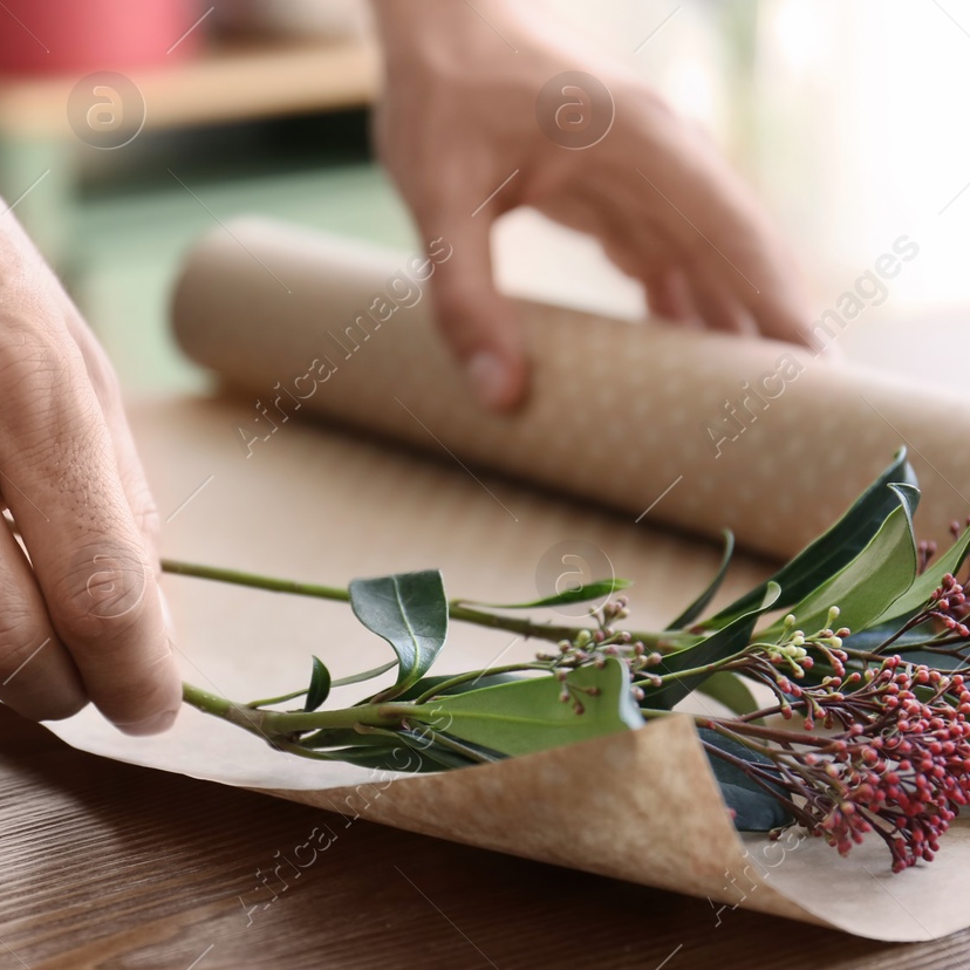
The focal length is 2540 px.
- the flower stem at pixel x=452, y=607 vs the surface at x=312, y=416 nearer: The flower stem at pixel x=452, y=607.
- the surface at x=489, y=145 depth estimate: 975mm.
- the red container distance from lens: 2154mm.
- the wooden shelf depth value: 2213mm.
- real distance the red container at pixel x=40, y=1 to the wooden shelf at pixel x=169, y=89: 139mm.
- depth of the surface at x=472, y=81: 977mm.
